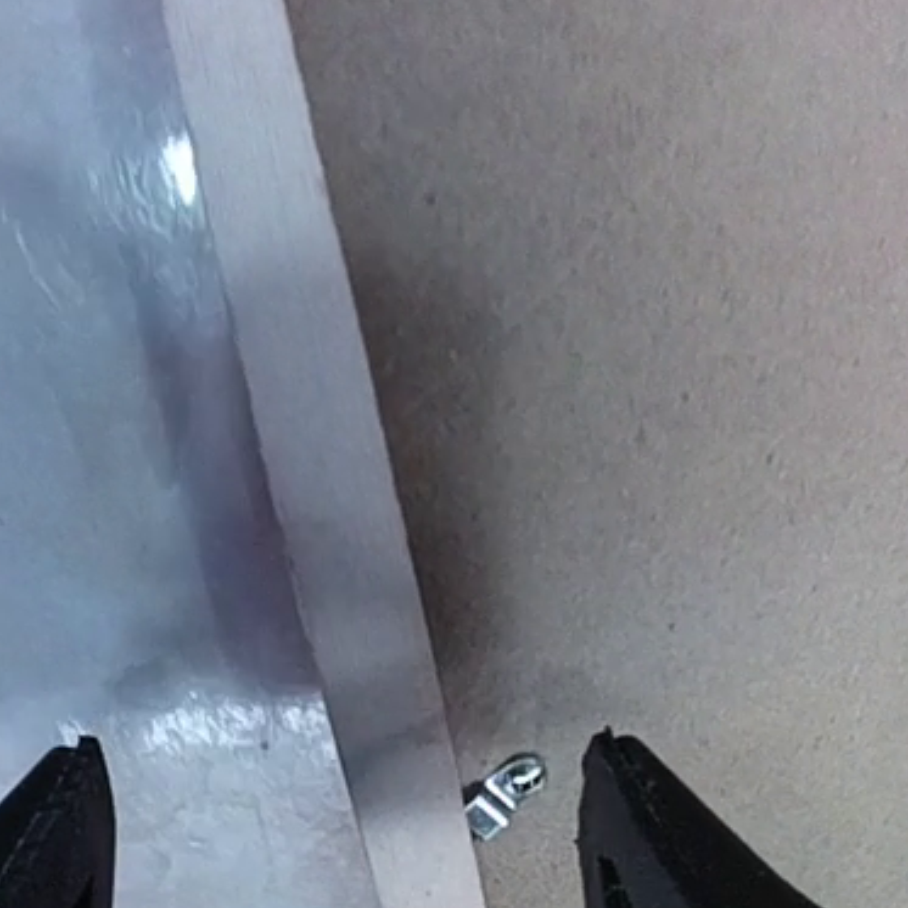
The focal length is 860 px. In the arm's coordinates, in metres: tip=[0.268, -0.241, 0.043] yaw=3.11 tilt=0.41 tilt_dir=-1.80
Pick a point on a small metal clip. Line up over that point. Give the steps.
Small metal clip: pixel (517, 780)
Spot straight below the gripper: (322, 669)
Offset right in the picture ≈ 0.031 m
Offset up in the picture ≈ -0.019 m
Picture right, in the arm's axes = (cos(yaw), sin(yaw)) = (cos(3.11), sin(3.11)) = (-1.000, 0.032)
Picture up, in the arm's axes = (-sin(yaw), cos(yaw)) = (-0.032, -1.000)
Move = offset right × picture right + offset up × picture up = 0.031 × (-1.000, 0.032) + (-0.019) × (-0.032, -1.000) = (-0.030, 0.020) m
New position = tip + move = (0.268, -0.241) + (-0.030, 0.020) = (0.238, -0.221) m
Length of the move = √((-0.030)² + 0.020²) = 0.036 m
Lined up to begin with (within 0.02 m)? 0.036 ≥ 0.02, so no
